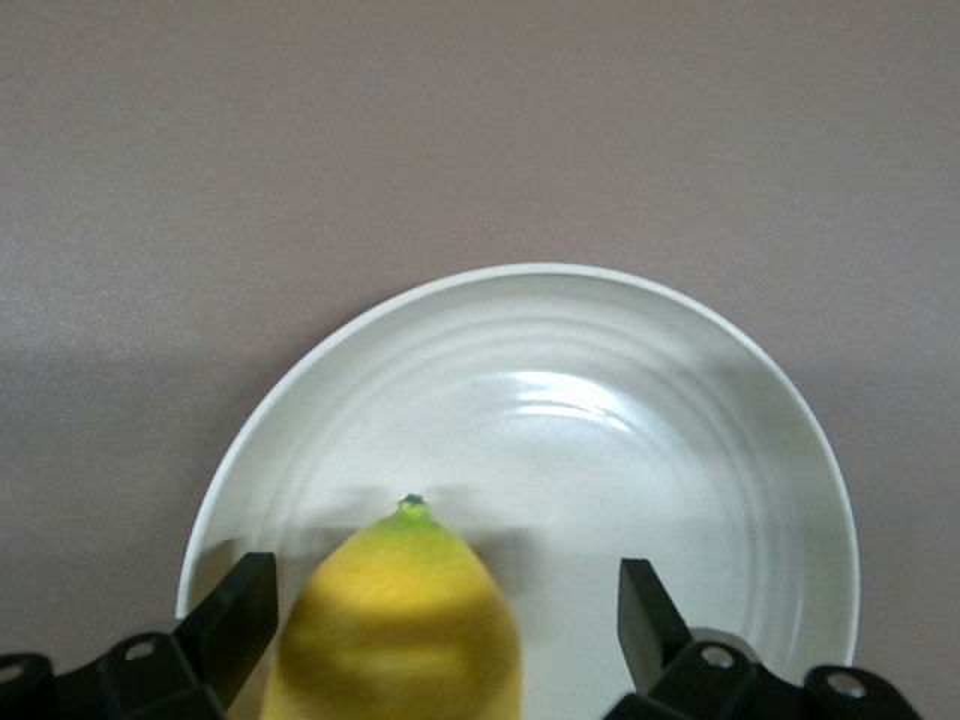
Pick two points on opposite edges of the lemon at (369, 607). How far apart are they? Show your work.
Physical span ~ 5.1 cm
Edges: (294, 607), (509, 607)
Span in pixels = 509 - 294 = 215 px
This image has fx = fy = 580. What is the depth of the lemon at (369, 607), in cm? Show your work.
Distance from the camera = focal length * physical span / span in pixels = 580 * 5.1 / 215 = 13.8 cm
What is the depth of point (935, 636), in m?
0.209
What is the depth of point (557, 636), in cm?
17.3
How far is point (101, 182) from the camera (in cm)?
15.9
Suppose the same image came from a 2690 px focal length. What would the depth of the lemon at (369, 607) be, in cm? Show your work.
Distance from the camera = focal length * physical span / span in pixels = 2690 * 5.1 / 215 = 63.8 cm
